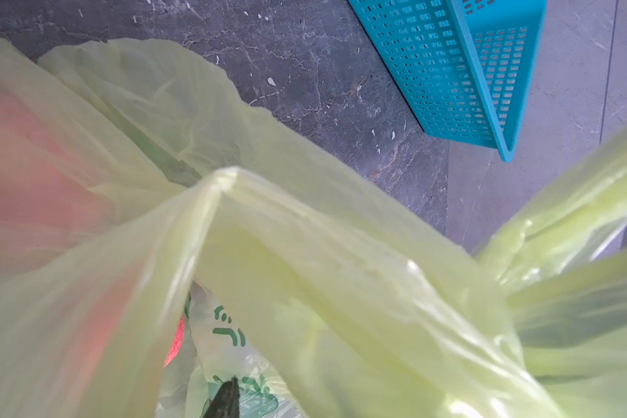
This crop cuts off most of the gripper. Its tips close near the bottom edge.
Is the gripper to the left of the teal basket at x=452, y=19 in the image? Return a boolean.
True
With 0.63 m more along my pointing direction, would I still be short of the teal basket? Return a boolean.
False
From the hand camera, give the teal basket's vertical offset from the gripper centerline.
0.118 m up.
